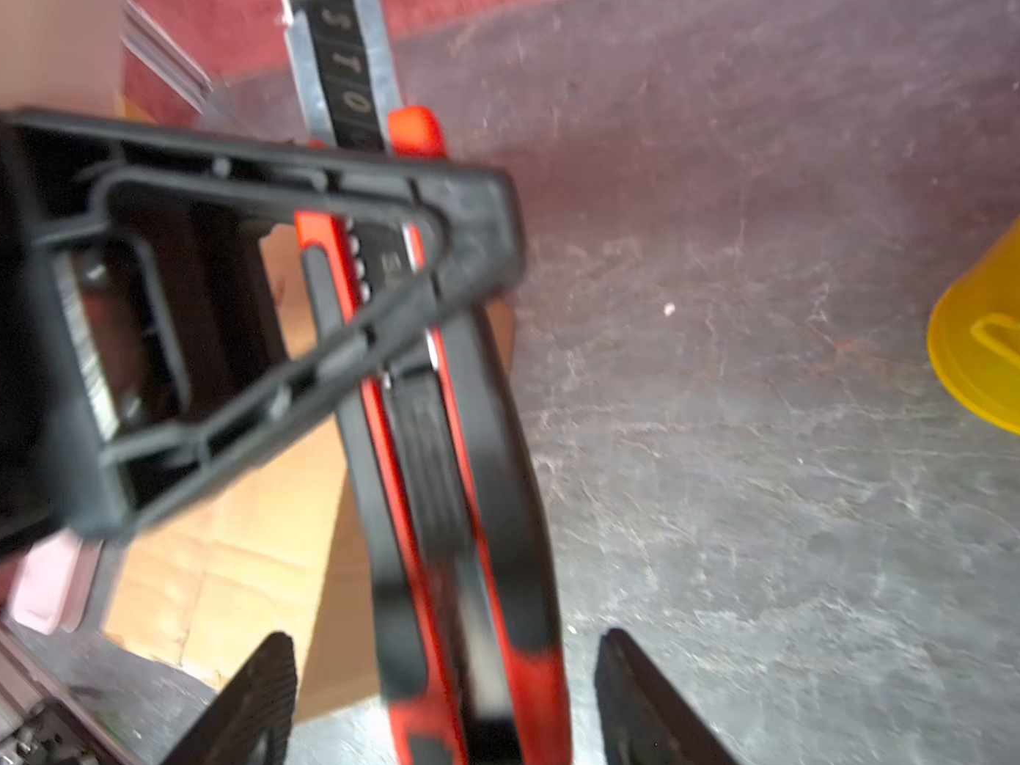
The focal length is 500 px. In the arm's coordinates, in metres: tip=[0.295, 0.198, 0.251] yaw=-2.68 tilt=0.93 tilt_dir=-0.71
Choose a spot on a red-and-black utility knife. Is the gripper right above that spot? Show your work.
Red-and-black utility knife: at (458, 547)
Spot straight below the gripper: (441, 660)
Error right in the image ~ 0.007 m
Error up in the image ~ 0.019 m
Image right, in the arm's axes = (cos(yaw), sin(yaw)) = (cos(-2.68), sin(-2.68)) = (-0.895, -0.445)
Image up, in the arm's axes = (-sin(yaw), cos(yaw)) = (0.445, -0.895)
Move = error right * image right + error up * image up = 0.007 * (-0.895, -0.445) + 0.019 * (0.445, -0.895) = (0.002, -0.020) m
Goal = tip + move = (0.295, 0.198) + (0.002, -0.020) = (0.297, 0.178) m
Distance to move = sqrt(0.002**2 + (-0.020)**2) = 0.02010 m
Lined up (within 0.02 m)? 0.02010 >= 0.02, so no
